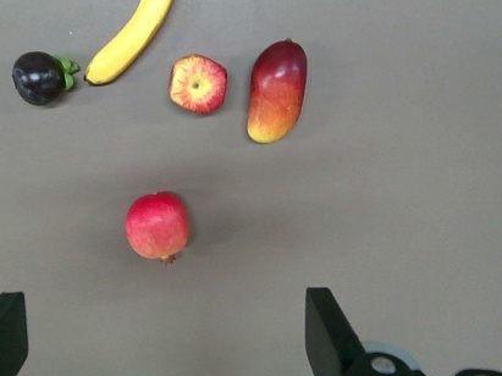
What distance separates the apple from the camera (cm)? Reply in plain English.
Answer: Depth: 52.1 centimeters.
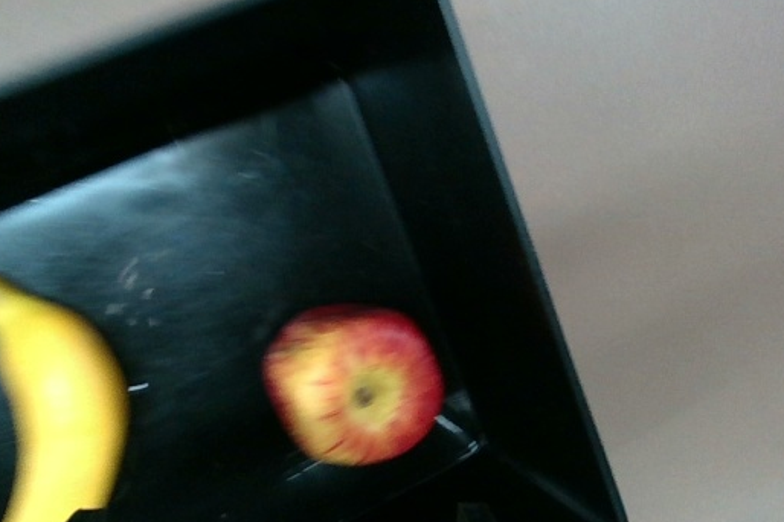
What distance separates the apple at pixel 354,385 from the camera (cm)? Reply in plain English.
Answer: Depth: 23.7 centimeters.
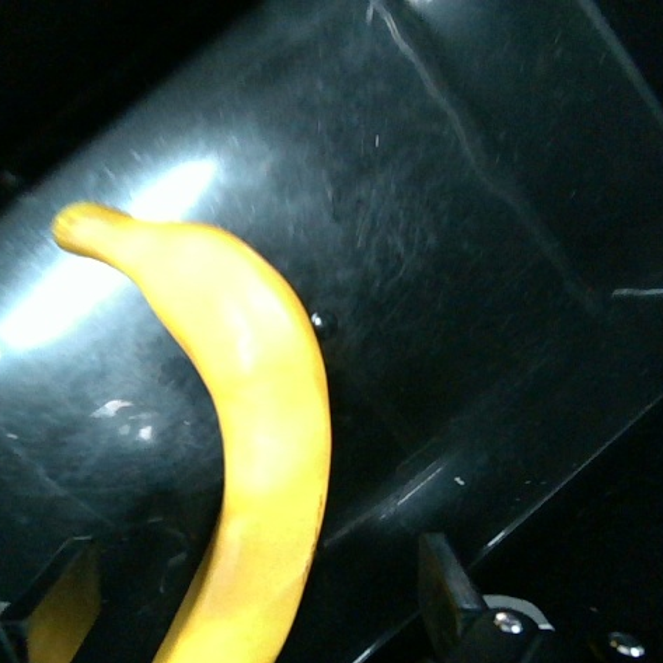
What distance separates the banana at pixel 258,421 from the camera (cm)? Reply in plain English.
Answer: Depth: 15.6 centimeters.
